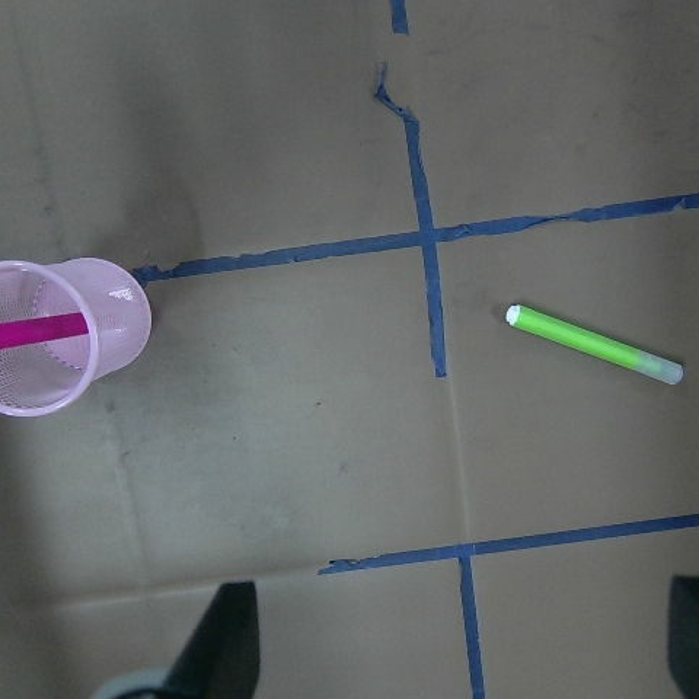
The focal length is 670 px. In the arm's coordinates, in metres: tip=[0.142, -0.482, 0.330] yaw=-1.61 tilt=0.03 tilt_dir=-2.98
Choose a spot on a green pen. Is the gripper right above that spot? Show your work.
Green pen: pixel (524, 319)
Where the gripper would land: (424, 371)
Offset right in the picture ~ 0.072 m
Offset up in the picture ~ 0.039 m
Picture right, in the arm's axes = (cos(yaw), sin(yaw)) = (cos(-1.61), sin(-1.61)) = (-0.039, -0.999)
Picture up, in the arm's axes = (-sin(yaw), cos(yaw)) = (0.999, -0.039)
Move = offset right * picture right + offset up * picture up = 0.072 * (-0.039, -0.999) + 0.039 * (0.999, -0.039) = (0.036, -0.073) m
Target = tip + move = (0.142, -0.482) + (0.036, -0.073) = (0.178, -0.555) m
Length of the move = sqrt(0.036**2 + (-0.073)**2) = 0.081 m
Lined up (within 0.02 m)? 0.081 >= 0.02, so no
